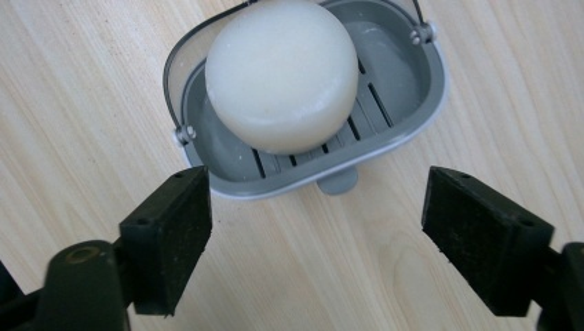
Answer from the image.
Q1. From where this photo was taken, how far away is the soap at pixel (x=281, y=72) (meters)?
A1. 0.133 meters

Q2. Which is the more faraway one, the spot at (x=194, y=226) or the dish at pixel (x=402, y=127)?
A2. the dish at pixel (x=402, y=127)

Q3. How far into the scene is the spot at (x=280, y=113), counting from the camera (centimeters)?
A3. 13.5 centimeters

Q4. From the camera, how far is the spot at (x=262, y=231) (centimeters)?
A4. 20.5 centimeters

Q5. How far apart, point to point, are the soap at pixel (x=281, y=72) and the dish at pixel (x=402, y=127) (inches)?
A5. 2.6 inches

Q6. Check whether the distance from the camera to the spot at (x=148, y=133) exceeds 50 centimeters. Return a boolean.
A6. false

